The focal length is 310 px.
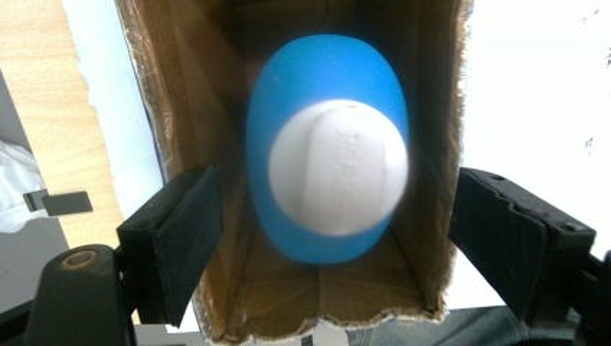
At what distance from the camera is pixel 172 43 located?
4.38 inches

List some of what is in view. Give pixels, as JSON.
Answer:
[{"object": "white cap", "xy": [327, 172]}]

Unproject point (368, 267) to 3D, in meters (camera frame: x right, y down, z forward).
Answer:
(0.029, 0.043, 0.145)

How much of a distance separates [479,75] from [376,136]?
0.220 meters

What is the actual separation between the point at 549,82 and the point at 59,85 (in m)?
0.411

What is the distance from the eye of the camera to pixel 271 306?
0.450 ft

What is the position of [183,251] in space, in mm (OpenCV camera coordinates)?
(-29, 19, 74)

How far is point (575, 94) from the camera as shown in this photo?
0.252m

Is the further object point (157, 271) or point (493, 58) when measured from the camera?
point (493, 58)

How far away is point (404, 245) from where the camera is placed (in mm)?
147

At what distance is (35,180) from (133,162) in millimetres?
979

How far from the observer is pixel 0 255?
3.487ft

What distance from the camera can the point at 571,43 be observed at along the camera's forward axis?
0.241 meters

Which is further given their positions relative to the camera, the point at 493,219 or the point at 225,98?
the point at 225,98

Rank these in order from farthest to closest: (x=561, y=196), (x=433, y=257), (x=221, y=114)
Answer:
(x=561, y=196) → (x=221, y=114) → (x=433, y=257)

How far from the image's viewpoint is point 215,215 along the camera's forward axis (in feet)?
0.306

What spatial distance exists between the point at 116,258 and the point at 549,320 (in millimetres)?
93

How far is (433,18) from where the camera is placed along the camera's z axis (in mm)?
104
